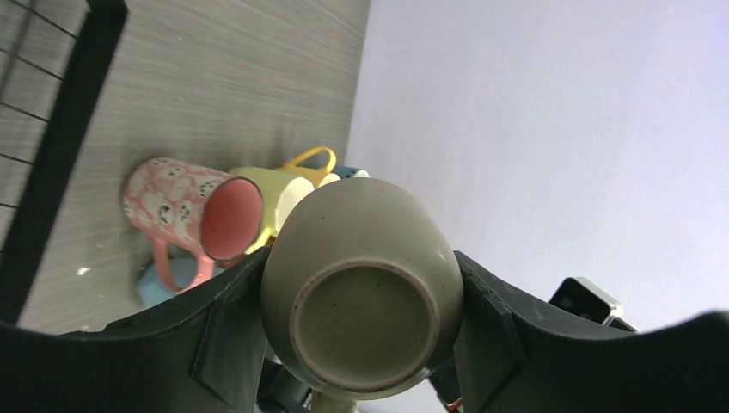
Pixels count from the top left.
the pink mug width, estimated: 0.116m.
